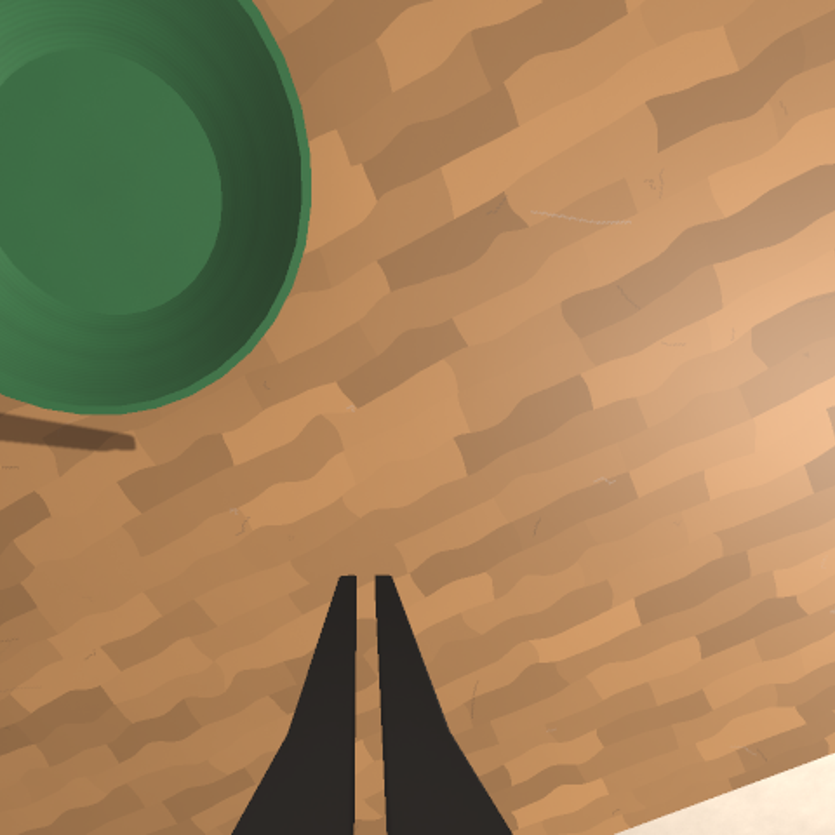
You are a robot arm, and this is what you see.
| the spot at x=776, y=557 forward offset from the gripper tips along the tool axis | 7.5 centimetres. |
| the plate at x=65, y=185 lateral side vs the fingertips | Left. |
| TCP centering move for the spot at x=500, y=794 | Right by 7.0 centimetres and down by 17.5 centimetres. |
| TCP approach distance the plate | 6.8 centimetres. |
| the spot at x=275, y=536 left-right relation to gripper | Left. |
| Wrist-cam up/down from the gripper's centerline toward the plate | Up. |
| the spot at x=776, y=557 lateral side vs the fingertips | Right. |
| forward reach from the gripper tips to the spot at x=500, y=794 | 7.4 centimetres. |
